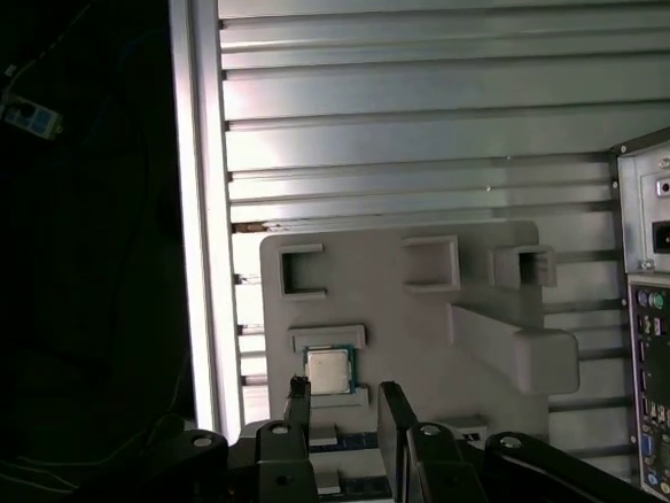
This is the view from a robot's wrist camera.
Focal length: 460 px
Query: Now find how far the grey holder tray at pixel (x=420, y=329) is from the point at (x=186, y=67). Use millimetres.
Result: 272 millimetres
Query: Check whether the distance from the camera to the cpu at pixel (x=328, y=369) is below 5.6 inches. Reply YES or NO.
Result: NO
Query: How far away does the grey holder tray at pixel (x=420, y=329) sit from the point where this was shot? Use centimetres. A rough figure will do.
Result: 35 centimetres
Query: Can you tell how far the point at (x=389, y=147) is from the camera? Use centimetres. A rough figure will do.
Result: 36 centimetres
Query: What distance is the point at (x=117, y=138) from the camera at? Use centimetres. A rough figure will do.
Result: 117 centimetres
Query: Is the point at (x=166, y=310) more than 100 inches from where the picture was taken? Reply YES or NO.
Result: NO
